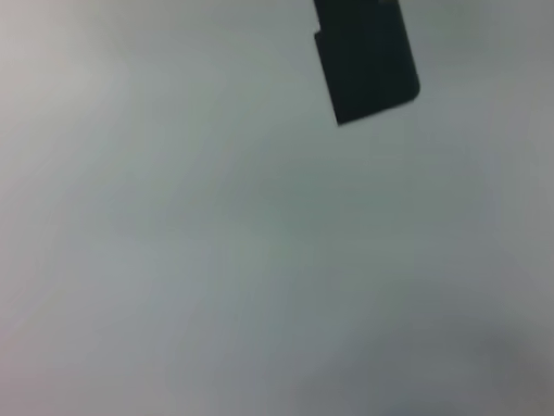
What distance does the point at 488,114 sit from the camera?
264 mm

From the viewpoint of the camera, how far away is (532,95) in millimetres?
268

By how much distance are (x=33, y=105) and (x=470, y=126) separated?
170 millimetres

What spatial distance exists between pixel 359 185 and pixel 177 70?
0.085 metres

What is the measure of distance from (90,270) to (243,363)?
6.3 centimetres

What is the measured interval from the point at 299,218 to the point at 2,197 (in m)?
0.108

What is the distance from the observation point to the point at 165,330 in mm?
228

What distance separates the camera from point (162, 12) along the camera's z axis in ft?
0.885

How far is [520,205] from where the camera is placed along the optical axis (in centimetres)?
25.2

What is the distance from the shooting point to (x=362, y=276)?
0.784 feet

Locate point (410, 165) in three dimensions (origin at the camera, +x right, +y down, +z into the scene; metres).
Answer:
(0.052, -0.016, 0.254)

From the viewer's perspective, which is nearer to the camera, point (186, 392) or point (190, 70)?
point (186, 392)

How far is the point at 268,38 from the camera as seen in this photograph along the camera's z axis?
10.59 inches

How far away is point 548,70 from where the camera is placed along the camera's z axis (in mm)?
272

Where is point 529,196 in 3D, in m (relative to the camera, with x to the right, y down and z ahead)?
(0.097, -0.005, 0.254)

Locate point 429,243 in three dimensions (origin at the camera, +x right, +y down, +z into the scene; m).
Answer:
(0.057, 0.013, 0.245)

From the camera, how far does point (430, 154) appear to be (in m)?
0.257

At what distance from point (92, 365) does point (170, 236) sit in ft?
0.167

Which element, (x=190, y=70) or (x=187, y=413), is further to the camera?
(x=190, y=70)
